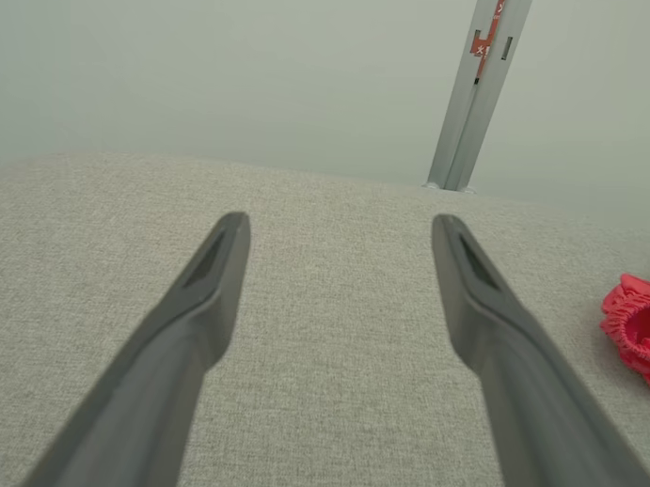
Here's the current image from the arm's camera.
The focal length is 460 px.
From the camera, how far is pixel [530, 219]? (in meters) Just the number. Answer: 0.455
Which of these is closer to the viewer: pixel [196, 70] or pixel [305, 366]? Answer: pixel [305, 366]
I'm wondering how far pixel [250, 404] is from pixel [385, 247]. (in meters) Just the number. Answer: 0.169
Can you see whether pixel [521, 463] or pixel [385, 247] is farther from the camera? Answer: pixel [385, 247]
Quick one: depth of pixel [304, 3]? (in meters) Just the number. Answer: 0.643
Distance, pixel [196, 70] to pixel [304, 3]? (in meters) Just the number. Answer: 0.197
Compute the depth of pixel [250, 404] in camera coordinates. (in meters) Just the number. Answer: 0.237
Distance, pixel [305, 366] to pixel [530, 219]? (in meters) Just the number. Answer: 0.304
